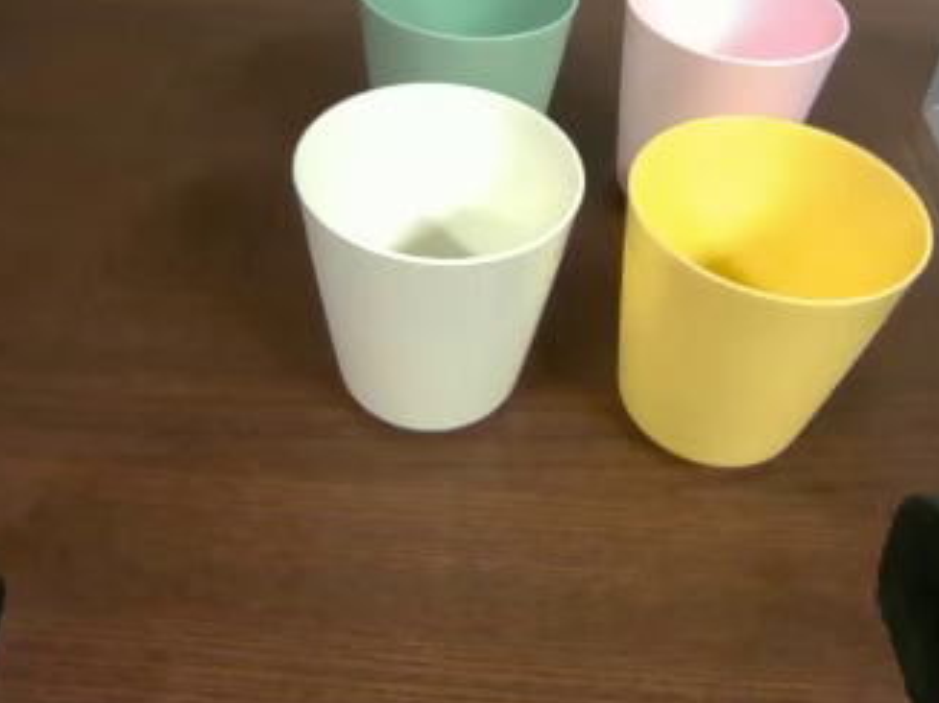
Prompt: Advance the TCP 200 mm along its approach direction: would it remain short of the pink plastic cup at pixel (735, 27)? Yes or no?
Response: yes

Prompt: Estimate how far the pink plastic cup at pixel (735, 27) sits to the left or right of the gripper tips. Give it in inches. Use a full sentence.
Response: Measured sideways from the fingers, the position of the pink plastic cup at pixel (735, 27) is 4.4 in right.

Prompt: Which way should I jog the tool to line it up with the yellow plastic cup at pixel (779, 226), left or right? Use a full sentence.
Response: To center on the yellow plastic cup at pixel (779, 226), the arm must translate right.

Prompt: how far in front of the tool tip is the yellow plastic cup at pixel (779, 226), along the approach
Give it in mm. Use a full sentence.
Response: Along where the gripper points, the separation between its tips and the yellow plastic cup at pixel (779, 226) is 186 mm.

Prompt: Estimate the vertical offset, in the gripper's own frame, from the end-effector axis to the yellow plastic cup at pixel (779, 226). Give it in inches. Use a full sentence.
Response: The TCP, moving up or down in the gripper frame to center on the yellow plastic cup at pixel (779, 226), needs to go 2.2 in down.

